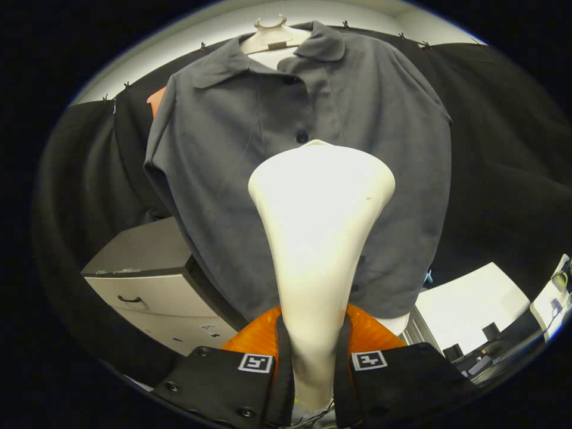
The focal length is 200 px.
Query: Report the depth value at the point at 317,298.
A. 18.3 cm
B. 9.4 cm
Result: B
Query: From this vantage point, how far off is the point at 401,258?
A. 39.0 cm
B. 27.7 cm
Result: B
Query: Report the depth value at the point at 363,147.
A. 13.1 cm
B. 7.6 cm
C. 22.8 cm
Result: C
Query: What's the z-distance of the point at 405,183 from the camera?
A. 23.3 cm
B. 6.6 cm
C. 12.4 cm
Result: A
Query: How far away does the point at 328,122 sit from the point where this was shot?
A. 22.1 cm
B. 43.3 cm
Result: A
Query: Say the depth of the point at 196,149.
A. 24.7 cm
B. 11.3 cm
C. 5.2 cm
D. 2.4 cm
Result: A
